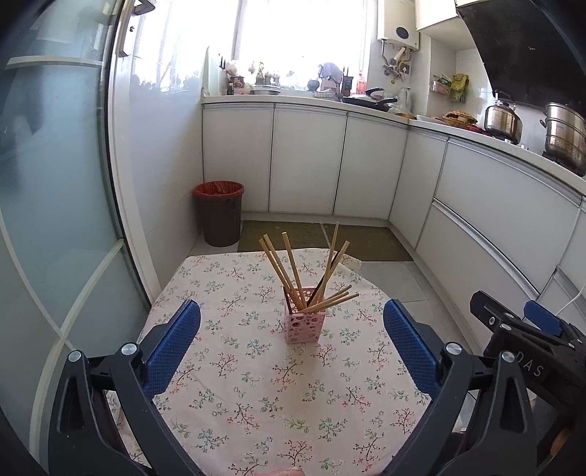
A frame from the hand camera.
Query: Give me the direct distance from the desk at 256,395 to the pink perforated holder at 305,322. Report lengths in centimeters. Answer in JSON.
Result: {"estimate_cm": 16.9}
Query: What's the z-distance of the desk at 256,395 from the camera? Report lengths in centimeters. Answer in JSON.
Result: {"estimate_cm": 32.8}
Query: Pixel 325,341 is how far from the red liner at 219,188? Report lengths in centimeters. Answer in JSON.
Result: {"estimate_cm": 103.1}
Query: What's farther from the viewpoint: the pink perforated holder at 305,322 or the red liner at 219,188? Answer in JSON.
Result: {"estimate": "red liner"}
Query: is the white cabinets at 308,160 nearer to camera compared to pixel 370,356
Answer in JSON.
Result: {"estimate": false}
